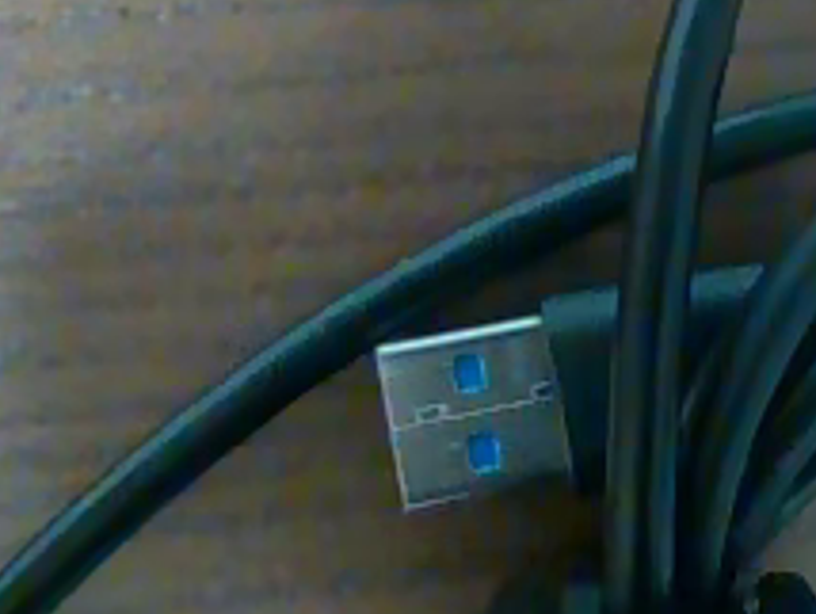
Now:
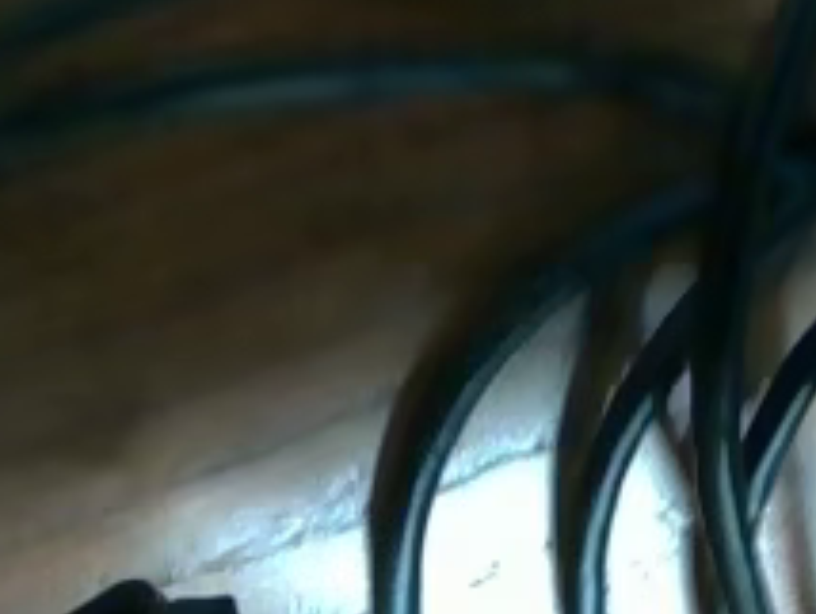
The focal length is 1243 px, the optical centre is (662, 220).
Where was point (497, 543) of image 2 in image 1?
out of view
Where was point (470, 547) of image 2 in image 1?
out of view
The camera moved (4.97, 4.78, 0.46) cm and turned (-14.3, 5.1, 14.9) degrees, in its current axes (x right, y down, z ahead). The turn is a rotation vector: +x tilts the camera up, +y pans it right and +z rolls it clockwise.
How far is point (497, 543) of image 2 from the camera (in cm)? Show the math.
Match in image 1: out of view, so can't triangulate
Estimated depth ≈ 12.6 cm
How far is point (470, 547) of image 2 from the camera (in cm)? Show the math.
Match in image 1: out of view, so can't triangulate
Estimated depth ≈ 12.5 cm
